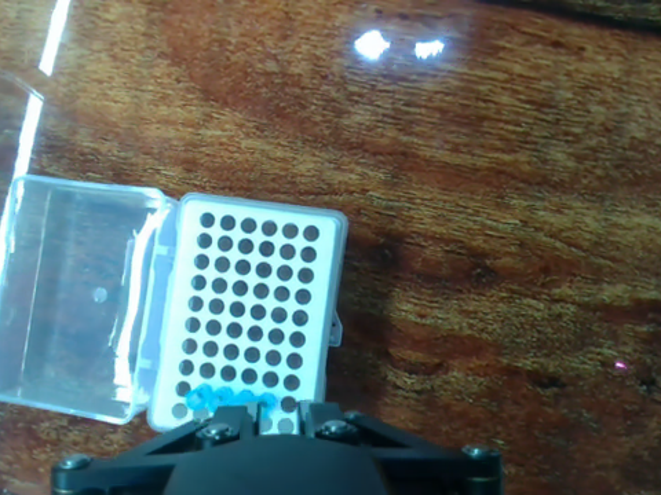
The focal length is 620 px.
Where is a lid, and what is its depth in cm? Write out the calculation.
Location: (73, 352)
Edges: (65, 412), (96, 184)
Size in pixels = sqrt((96 - 65)^2 + (412 - 184)^2) = 230 px
Real size: about 13.2 cm
Distance from the camera = focal length * real size / size in pixels = 620 * 13.2 / 230 = 35.6 cm
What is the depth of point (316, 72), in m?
0.368
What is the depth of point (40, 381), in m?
0.360
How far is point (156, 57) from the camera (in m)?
0.373
